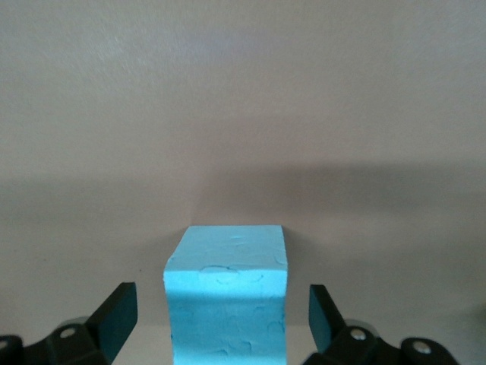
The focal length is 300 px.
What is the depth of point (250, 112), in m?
0.174
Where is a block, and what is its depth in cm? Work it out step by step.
Position in the image: (225, 273)
Edge pixels: (166, 295), (285, 295)
Size in pixels = 285 - 166 = 119 px
Physical size ≈ 5.5 cm
Depth = focal length × physical size / size in pixels = 300 × 5.5 / 119 = 13.9 cm
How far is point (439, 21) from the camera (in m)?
0.156
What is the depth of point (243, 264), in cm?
14.1
